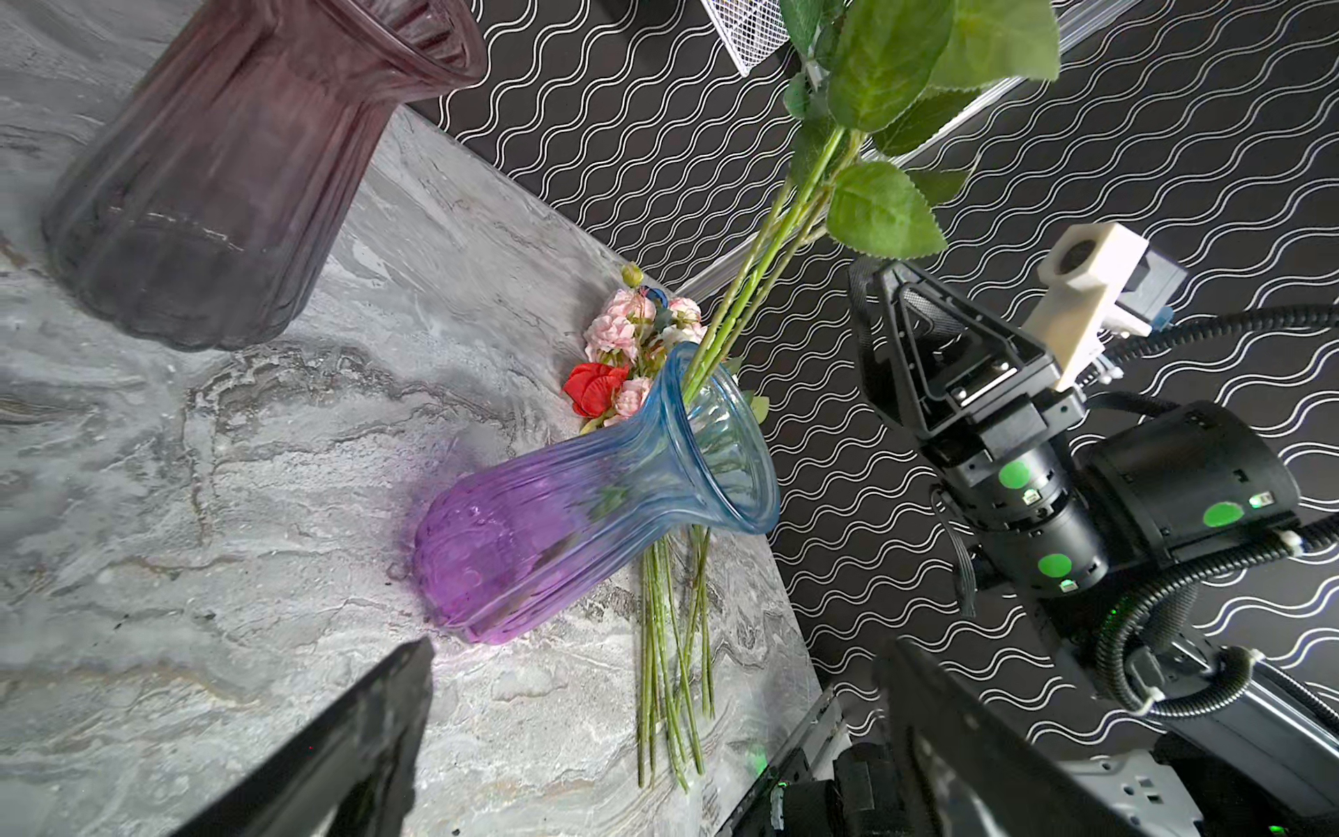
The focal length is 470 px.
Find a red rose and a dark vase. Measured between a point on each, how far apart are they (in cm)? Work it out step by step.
Red rose: at (593, 385), depth ≈ 50.2 cm
Dark vase: at (192, 219), depth ≈ 20.7 cm
Offset across the image ≈ 14.9 cm
Depth offset = 50.2 - 20.7 = 29.5 cm
Distance = √(offset across the image² + depth offset²) = √(14.9² + 29.5²) = 33.0 cm
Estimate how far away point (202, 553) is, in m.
0.222
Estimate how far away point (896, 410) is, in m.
0.268
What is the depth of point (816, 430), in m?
0.848
